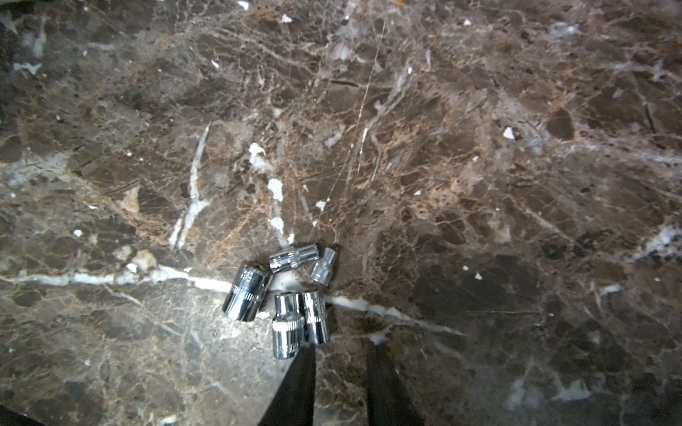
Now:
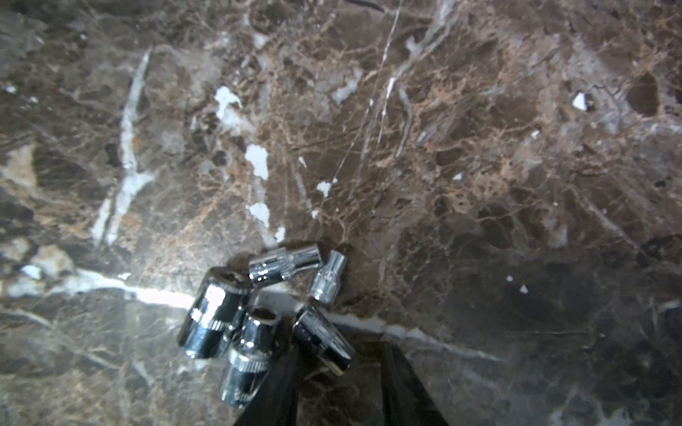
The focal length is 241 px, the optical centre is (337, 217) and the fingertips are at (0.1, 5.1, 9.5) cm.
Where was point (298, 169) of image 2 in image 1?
[302, 193]
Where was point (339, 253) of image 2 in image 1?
[331, 250]
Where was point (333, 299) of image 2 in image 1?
[327, 282]
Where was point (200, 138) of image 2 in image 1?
[239, 176]
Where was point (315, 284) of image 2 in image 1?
[314, 270]
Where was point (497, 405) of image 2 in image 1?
[464, 373]
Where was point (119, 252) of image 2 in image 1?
[185, 253]
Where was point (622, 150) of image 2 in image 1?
[548, 166]
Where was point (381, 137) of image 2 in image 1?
[360, 168]
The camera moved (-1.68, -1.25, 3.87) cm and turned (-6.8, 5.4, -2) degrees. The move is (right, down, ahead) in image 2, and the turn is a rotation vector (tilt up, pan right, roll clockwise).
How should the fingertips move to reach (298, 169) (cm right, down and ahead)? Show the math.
Same point in image 1: (302, 193)
Lens distortion: small
With the camera's turn undone = (302, 193) rotated by (6.8, -5.4, 2) degrees = (279, 161)
Parallax in x = 279 - 298 = -19 px
Pixels from centre = 279 - 337 = -58 px
Depth = (focal length * move right - pixels from centre * move ahead) / parallax = (241 * (-1.68) - (-58) * 3.87) / (-19) = (-404.88 - (-224.46)) / (-19) = -180.42 / (-19) = 9.5 cm
Right of the camera = (x - centre x) * depth / focal length = (298 - 337) * 9.5 / 241 = -1.5 cm
Down from the camera = (y - centre y) * depth / focal length = (169 - 217) * 9.5 / 241 = -1.9 cm
Offset = (right, down, depth) - fingertips = (-1.5, -1.9, 9.5) - (0.1, 5.1, 9.5) = (-1.6, -7.0, 0.0) cm
Between the fingers? no
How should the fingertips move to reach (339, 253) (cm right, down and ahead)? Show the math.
Same point in image 1: (331, 250)
Lens distortion: small
With the camera's turn undone = (331, 250) rotated by (6.8, -5.4, 2) degrees = (308, 221)
Parallax in y = 221 - 253 = -32 px
Pixels from centre = 221 - 217 = 4 px
Depth = (focal length * move down - pixels from centre * move ahead) / parallax = (241 * (-1.25) - 4 * 3.87) / (-32) = (-301.25 - 15.48) / (-32) = -316.73 / (-32) = 9.9 cm
Right of the camera = (x - centre x) * depth / focal length = (339 - 337) * 9.9 / 241 = 0.1 cm
Down from the camera = (y - centre y) * depth / focal length = (253 - 217) * 9.9 / 241 = 1.5 cm
Offset = (right, down, depth) - fingertips = (0.1, 1.5, 9.9) - (0.1, 5.1, 9.5) = (0.0, -3.6, 0.4) cm
Between the fingers? no
